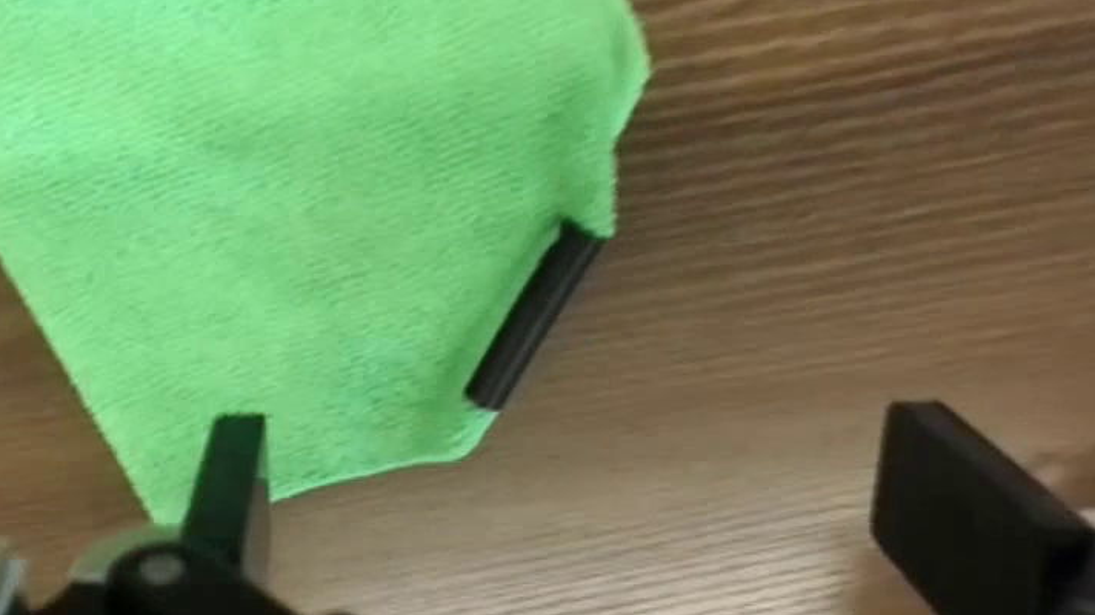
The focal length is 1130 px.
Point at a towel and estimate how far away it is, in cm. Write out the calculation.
Location: (268, 74)
Edges: (19, 292), (626, 1)
Apparent size = √((626 − 19)² + (292 − 1)²) = 673 px
Actual size ≈ 16.1 cm
Depth = focal length × actual size / apparent size = 1130 × 16.1 / 673 = 27.0 cm
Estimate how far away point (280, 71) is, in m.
0.261
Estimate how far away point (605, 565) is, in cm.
32.0
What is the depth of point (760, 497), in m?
0.311
